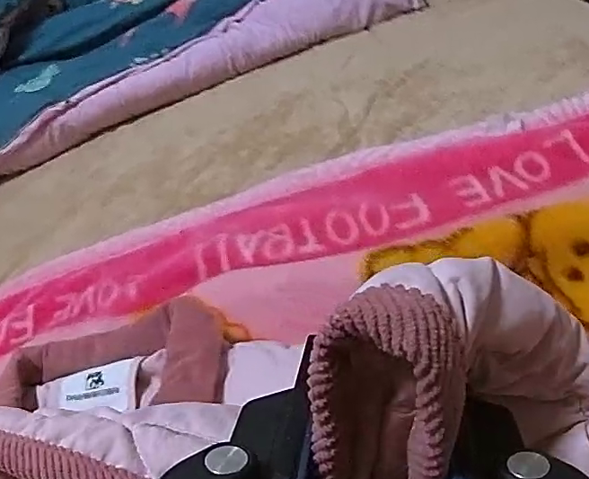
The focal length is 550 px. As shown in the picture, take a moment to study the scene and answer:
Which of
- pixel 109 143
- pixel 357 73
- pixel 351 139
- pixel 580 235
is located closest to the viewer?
pixel 580 235

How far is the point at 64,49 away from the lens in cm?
118.0

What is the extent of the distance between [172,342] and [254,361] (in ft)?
0.216

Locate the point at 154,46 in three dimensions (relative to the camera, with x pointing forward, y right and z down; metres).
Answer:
(1.077, -0.301, -0.395)

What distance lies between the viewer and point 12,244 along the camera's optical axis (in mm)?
818

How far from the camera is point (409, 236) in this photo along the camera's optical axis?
424mm

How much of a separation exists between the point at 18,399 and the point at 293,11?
33.56 inches

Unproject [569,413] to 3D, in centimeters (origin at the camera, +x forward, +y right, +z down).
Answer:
(10.1, 5.6, 3.7)

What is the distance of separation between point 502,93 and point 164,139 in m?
0.551

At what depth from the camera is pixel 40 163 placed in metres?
1.080

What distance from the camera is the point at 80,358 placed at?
1.410ft

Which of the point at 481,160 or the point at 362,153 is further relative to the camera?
the point at 362,153

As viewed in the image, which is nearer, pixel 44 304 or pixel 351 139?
pixel 44 304

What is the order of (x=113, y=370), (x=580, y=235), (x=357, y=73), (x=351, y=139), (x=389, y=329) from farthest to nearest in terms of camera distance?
(x=357, y=73) > (x=351, y=139) > (x=113, y=370) > (x=580, y=235) > (x=389, y=329)

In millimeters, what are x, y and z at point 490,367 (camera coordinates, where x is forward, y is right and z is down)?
(94, 35, 24)

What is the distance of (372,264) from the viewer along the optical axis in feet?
1.313

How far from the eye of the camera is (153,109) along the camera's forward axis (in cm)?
104.7

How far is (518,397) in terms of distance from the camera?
100 millimetres

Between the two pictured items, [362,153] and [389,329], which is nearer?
[389,329]

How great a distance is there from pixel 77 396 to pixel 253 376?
6.26 inches

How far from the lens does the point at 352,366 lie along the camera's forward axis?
0.087m

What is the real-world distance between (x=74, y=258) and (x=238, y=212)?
0.223m
